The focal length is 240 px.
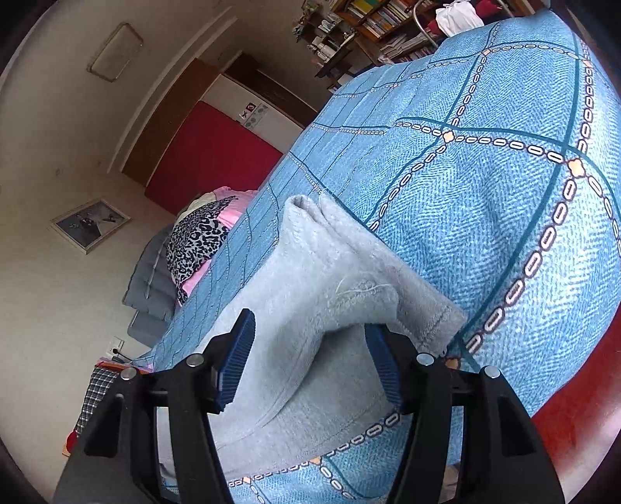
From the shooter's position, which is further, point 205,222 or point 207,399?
point 205,222

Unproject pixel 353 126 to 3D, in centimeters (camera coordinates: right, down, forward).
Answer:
(9.4, -26.0, 43.0)

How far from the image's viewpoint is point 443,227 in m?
0.14

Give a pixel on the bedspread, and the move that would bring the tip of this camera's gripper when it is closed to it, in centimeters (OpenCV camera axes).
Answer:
[505,175], offset (12.3, -8.6, -2.4)

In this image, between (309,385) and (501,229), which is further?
(309,385)

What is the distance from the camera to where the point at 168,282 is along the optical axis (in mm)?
1824

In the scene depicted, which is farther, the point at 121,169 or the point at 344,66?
the point at 121,169

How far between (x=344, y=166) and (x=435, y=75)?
0.21 m

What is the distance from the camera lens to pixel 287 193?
60.3 cm

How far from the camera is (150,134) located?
311.4 centimetres

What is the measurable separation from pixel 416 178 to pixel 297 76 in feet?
15.94

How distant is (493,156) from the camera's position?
116 mm

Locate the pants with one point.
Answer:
[311,279]

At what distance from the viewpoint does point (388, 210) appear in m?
0.19

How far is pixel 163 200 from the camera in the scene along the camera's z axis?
3.46m

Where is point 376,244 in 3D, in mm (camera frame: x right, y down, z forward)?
(47, -7, 159)

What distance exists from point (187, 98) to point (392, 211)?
4363mm

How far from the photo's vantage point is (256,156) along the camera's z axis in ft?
11.35

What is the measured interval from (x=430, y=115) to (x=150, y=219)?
3.69 meters
